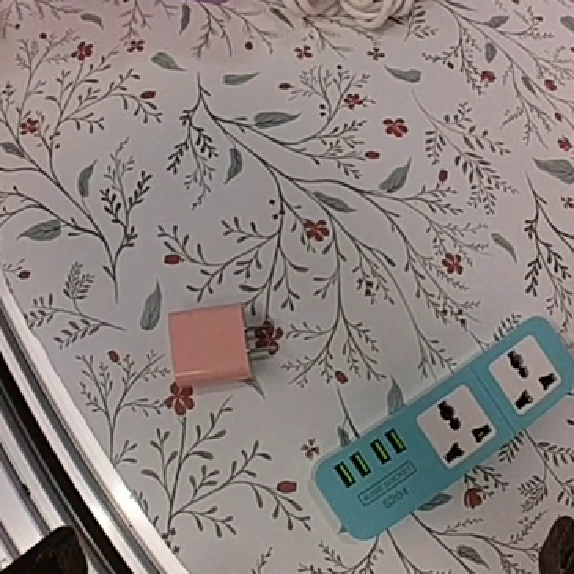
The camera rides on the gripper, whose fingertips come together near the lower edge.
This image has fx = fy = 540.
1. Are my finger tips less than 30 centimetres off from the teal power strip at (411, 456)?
yes
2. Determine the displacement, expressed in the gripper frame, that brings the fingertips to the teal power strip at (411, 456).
5.3 centimetres right, 10.5 centimetres down, 14.1 centimetres forward
